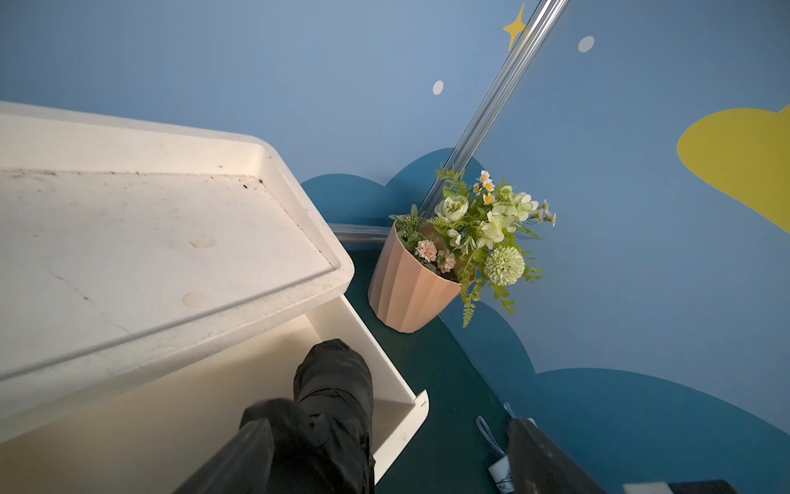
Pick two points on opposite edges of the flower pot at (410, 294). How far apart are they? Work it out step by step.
True size ≈ 14.9 cm
Opposite edges: (377, 263), (435, 316)
Size in the image = sqrt((435 - 377)^2 + (316 - 263)^2) = 79 px
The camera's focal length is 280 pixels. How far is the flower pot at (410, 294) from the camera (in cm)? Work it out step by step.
Depth = focal length * true size / size in the image = 280 * 14.9 / 79 = 52.8 cm
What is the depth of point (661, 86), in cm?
44.0
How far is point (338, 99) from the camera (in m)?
0.451
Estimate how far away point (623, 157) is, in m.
0.477
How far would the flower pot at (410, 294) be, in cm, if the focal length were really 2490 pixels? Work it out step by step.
Depth = focal length * true size / size in the image = 2490 * 14.9 / 79 = 469.6 cm
